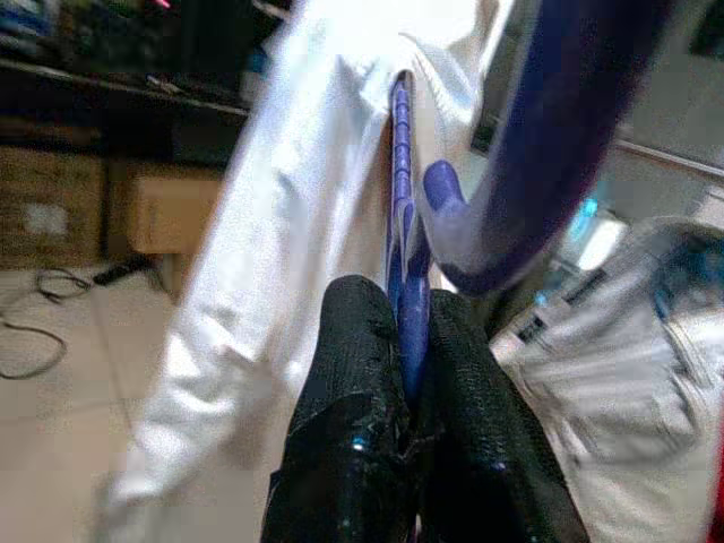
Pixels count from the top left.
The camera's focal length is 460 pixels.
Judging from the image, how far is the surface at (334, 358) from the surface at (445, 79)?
17.8 cm

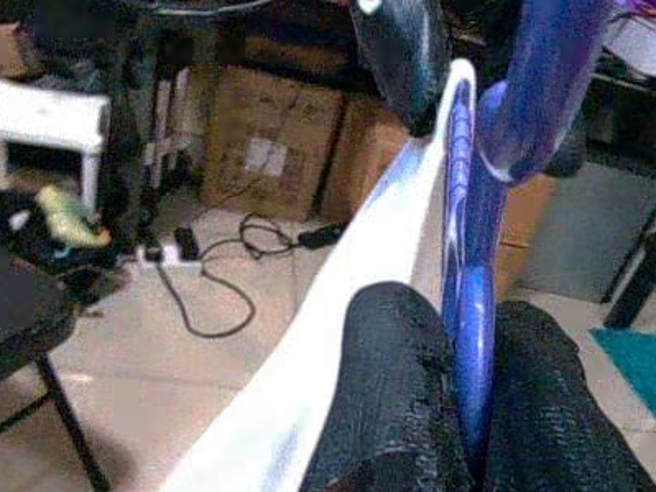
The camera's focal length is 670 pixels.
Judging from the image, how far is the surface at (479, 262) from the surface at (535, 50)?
3.2 cm

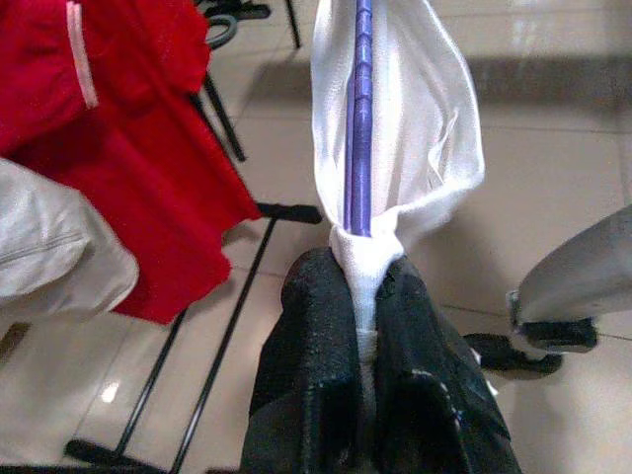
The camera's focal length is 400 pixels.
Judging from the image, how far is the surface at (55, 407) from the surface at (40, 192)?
79.2 cm

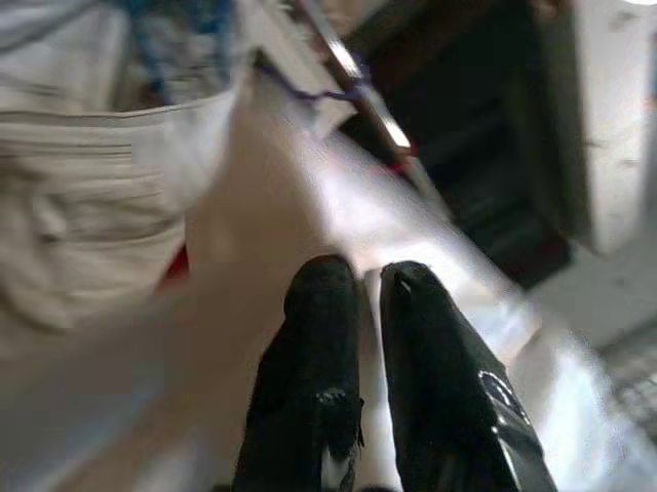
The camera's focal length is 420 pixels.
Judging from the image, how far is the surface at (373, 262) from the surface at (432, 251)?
2.3 cm

